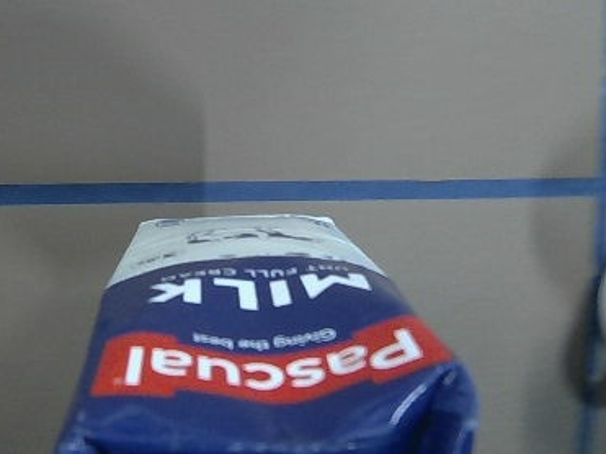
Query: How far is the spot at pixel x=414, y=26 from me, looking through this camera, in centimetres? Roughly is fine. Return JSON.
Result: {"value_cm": 38}
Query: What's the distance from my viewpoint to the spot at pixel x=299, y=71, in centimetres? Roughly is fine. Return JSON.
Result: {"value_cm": 37}
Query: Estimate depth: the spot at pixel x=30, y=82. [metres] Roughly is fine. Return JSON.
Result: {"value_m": 0.33}
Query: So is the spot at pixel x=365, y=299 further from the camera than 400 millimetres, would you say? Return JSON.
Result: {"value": false}
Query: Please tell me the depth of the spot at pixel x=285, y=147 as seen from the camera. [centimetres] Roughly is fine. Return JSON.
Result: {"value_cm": 37}
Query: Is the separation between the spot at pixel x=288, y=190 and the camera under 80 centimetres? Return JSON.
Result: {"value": true}
